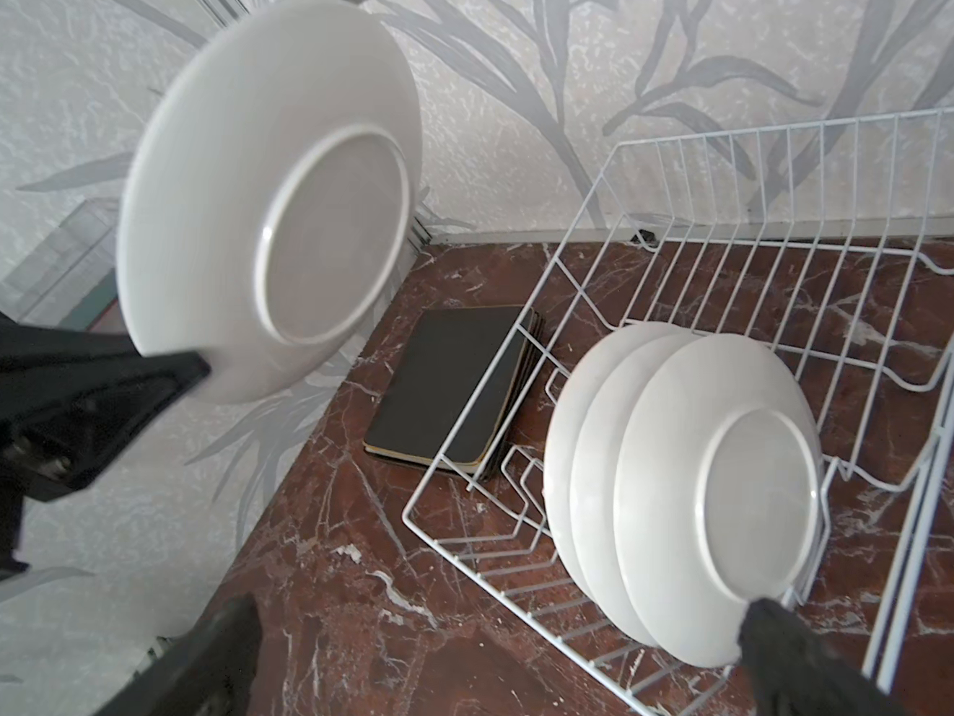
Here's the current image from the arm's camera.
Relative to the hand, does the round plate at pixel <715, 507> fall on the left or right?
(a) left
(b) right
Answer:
b
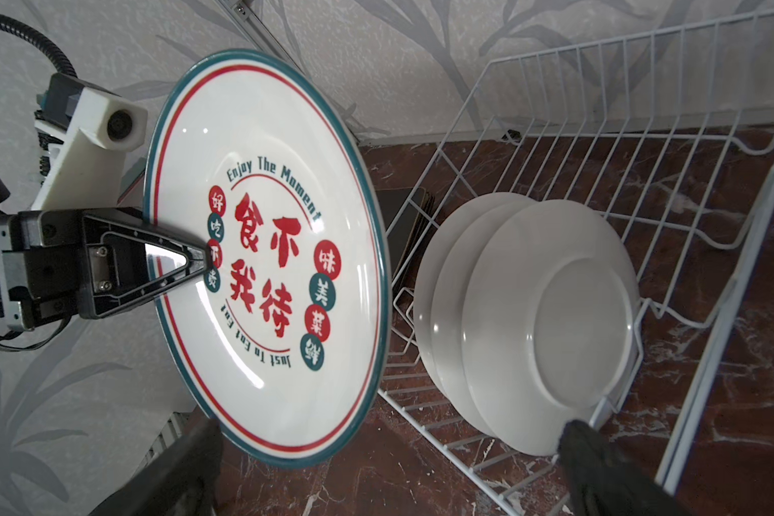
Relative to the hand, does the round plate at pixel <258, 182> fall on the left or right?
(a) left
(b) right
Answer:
a
